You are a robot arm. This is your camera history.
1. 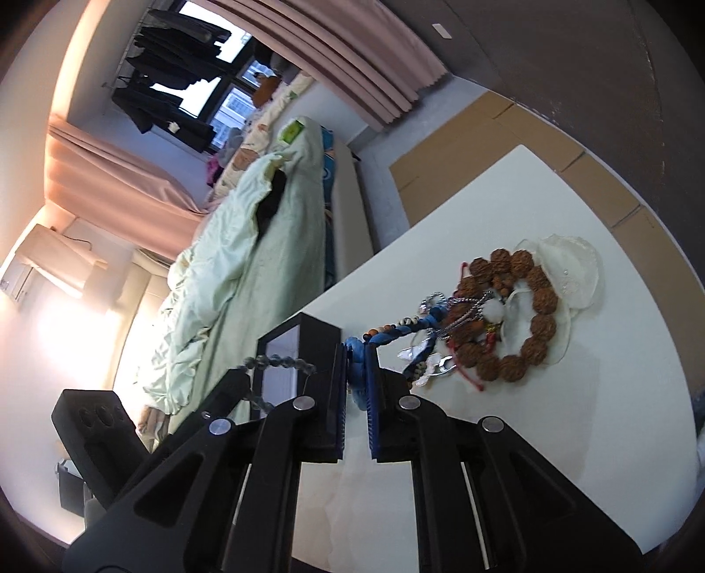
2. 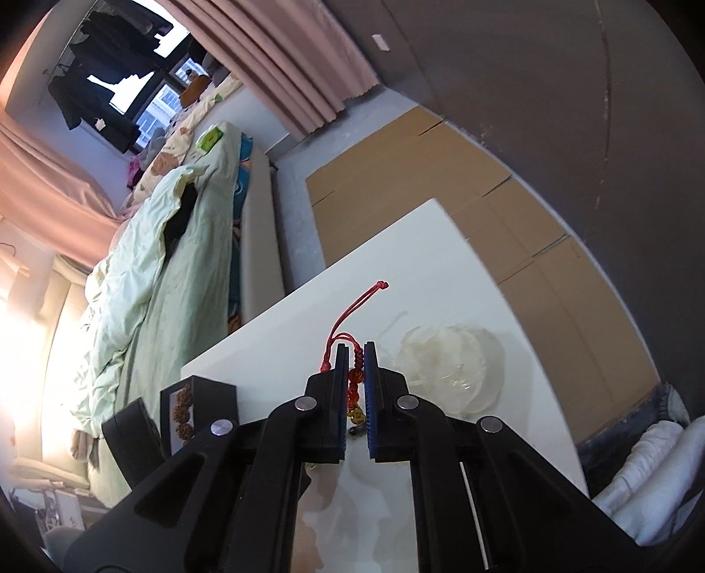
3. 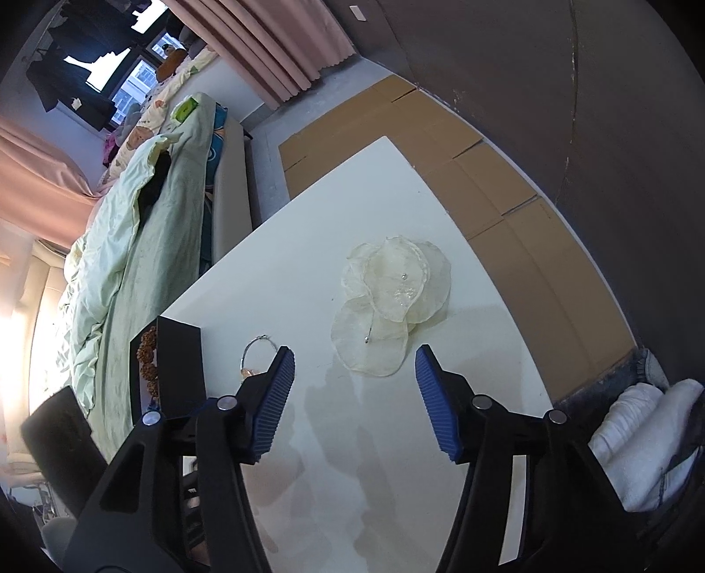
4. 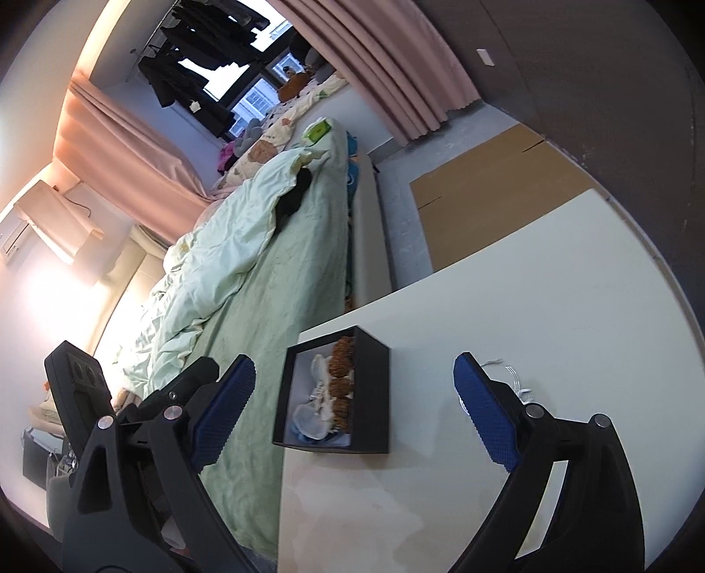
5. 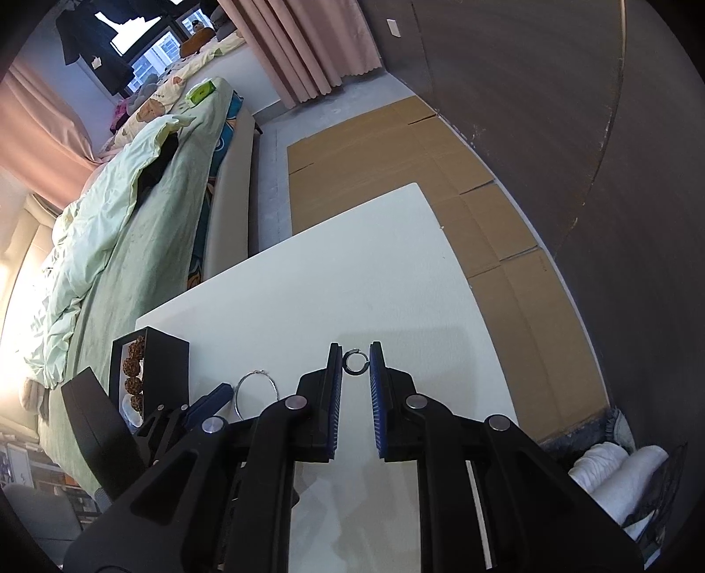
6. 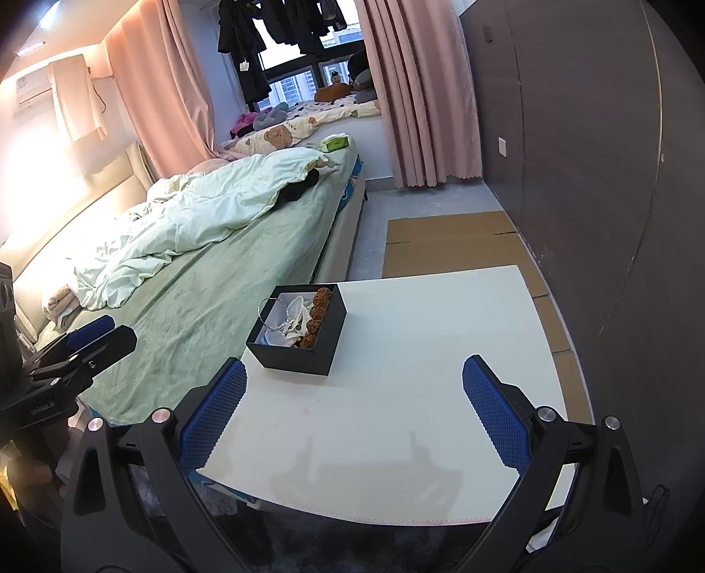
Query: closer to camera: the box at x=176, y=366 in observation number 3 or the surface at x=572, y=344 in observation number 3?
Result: the box at x=176, y=366 in observation number 3
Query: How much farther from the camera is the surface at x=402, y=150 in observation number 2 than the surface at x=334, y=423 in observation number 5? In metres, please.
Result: 0.922 meters
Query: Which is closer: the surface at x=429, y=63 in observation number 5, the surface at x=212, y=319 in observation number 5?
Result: the surface at x=212, y=319 in observation number 5
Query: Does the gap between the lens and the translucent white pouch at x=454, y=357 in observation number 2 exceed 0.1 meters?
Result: yes
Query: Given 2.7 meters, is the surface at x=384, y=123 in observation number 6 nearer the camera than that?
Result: yes
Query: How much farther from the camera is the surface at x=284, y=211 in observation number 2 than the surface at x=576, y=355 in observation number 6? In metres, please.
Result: 0.641 meters
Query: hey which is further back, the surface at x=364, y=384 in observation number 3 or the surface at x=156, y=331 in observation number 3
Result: the surface at x=156, y=331 in observation number 3
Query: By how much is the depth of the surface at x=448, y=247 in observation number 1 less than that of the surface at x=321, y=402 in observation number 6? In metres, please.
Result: 0.062 meters
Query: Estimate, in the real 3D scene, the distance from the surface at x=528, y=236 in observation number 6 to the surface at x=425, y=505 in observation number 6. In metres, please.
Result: 1.200 meters
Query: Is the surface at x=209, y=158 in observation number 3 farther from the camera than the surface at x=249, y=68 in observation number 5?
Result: no
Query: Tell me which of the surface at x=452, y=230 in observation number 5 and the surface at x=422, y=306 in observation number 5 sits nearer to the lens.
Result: the surface at x=422, y=306 in observation number 5
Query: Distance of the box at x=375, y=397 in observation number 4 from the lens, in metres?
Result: 0.235 meters
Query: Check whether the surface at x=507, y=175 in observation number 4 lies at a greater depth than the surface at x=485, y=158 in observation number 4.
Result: no
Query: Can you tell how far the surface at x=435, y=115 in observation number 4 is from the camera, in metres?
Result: 1.316 meters
